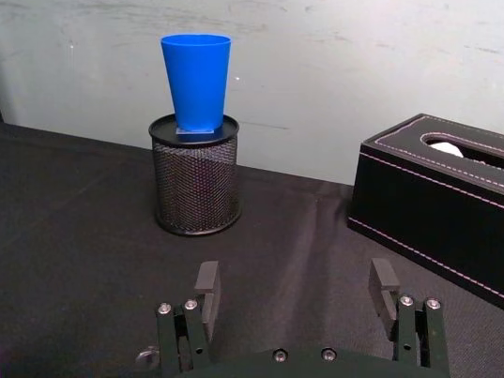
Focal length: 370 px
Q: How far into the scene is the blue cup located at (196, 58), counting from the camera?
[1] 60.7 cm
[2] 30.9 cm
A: 2
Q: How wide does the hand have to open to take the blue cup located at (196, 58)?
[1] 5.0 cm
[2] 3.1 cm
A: 1
